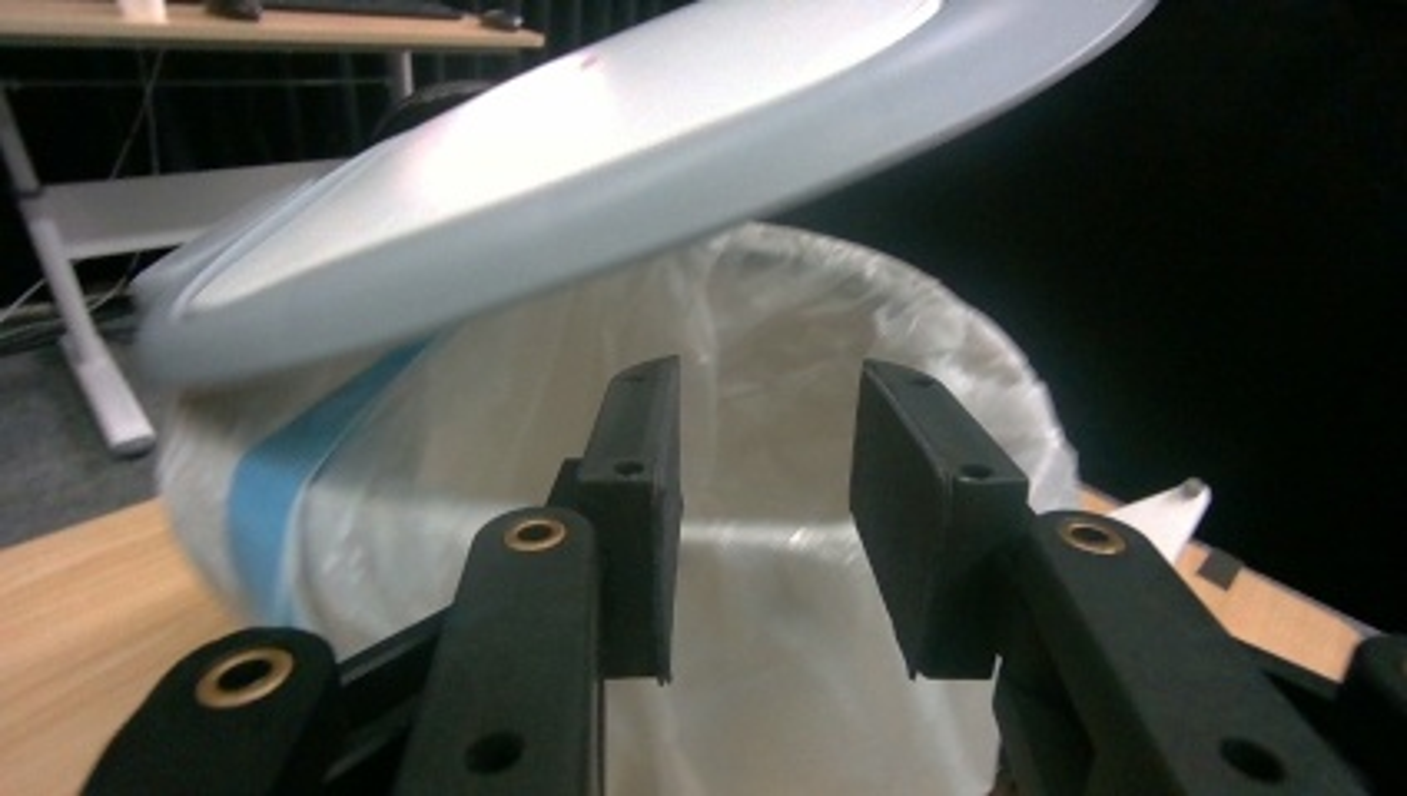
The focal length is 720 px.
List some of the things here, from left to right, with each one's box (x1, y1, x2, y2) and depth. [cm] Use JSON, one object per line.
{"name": "wooden desk", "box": [0, 501, 1361, 796], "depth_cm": 37.3}
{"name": "wooden desk", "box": [0, 0, 544, 454], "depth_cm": 144.3}
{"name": "white plastic bag", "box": [159, 226, 1075, 796], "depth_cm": 14.1}

